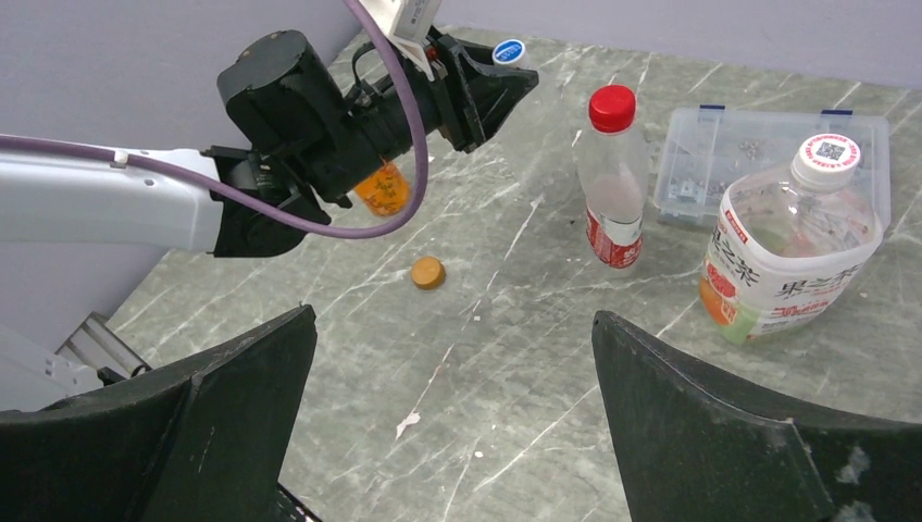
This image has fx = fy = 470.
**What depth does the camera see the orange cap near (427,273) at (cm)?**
56.4 cm

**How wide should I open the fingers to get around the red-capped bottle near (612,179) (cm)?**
5.7 cm

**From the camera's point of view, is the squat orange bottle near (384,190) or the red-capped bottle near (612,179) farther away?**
the squat orange bottle

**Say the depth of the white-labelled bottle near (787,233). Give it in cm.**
29.8 cm

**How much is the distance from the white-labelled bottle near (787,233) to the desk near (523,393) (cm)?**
27.6 cm

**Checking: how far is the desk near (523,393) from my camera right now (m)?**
0.475 m

